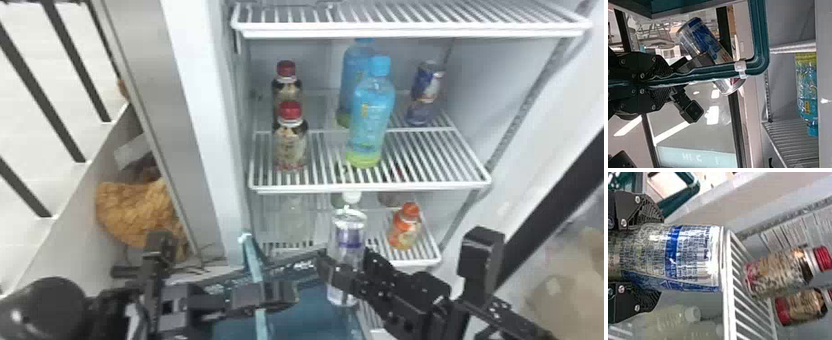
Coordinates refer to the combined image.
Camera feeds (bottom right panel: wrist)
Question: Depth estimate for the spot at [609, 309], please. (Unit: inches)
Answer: About 5.3 in

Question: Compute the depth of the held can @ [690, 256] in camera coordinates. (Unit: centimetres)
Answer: About 15.0 cm

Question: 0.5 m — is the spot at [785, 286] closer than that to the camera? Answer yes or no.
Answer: Yes

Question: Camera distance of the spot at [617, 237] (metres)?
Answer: About 0.159 m

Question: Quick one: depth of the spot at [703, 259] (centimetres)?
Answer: About 14.9 cm

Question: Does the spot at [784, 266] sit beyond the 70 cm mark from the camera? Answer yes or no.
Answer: No

